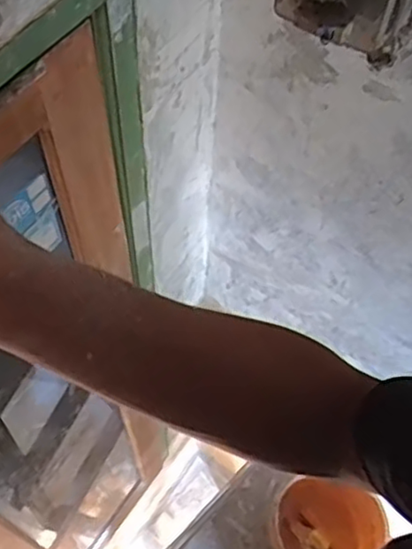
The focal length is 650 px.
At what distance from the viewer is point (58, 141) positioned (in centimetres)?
55.9

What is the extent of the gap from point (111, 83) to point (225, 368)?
0.317 metres

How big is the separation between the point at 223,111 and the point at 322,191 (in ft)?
0.517

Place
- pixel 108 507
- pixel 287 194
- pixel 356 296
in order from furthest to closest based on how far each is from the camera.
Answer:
pixel 108 507
pixel 356 296
pixel 287 194

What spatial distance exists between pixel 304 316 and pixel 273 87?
0.455 meters

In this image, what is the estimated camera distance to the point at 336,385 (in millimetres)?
400

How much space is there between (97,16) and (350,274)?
53.6cm

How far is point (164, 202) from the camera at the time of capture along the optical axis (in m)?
0.833

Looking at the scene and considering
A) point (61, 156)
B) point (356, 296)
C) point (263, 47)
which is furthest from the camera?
point (356, 296)

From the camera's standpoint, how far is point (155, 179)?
0.767m

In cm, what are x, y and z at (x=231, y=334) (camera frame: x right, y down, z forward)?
(1.4, 3.3, 37.2)

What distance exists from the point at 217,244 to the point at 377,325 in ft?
0.913

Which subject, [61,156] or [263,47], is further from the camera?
[263,47]

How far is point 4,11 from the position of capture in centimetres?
40.1

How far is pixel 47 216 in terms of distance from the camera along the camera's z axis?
0.632 metres

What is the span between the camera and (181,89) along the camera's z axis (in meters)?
0.689

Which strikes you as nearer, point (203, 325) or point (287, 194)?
point (203, 325)

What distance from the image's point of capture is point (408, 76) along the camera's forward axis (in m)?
0.598

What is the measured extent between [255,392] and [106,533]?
1465mm

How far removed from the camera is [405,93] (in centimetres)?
61.5

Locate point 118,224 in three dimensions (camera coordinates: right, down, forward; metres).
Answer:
(-0.103, -0.060, 0.752)

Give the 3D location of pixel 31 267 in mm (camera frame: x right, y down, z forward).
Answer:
(-75, -3, 273)

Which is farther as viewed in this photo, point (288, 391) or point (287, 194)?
point (287, 194)
